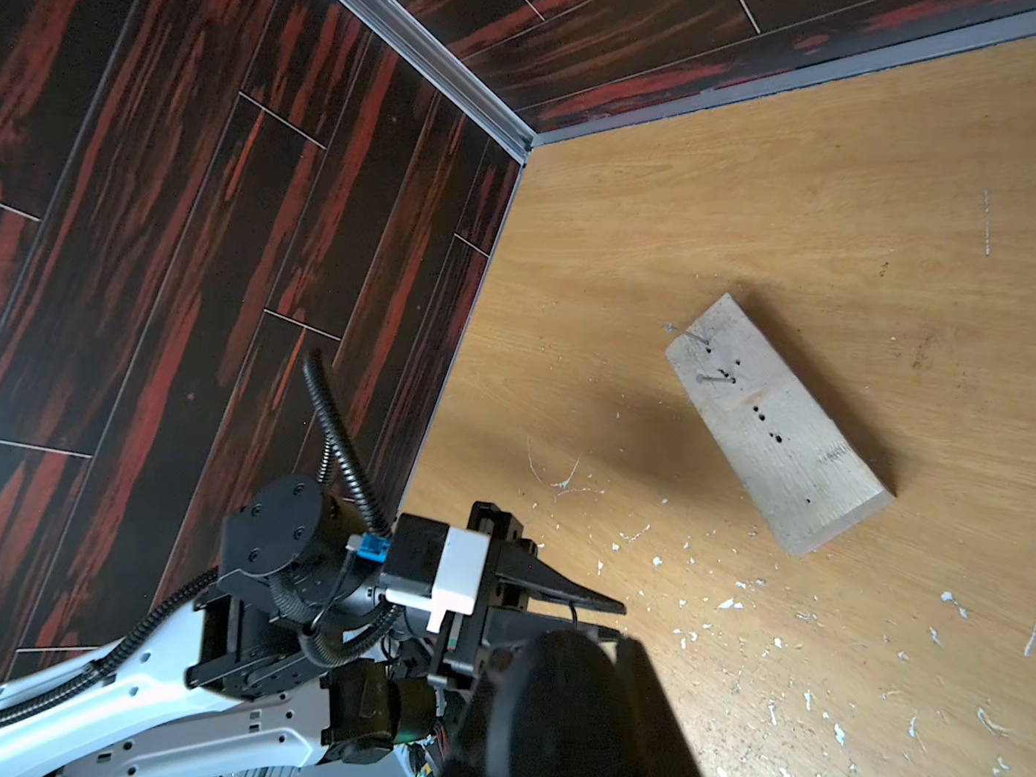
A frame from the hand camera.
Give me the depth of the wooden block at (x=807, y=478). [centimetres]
36.2cm
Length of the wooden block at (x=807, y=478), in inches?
7.8in
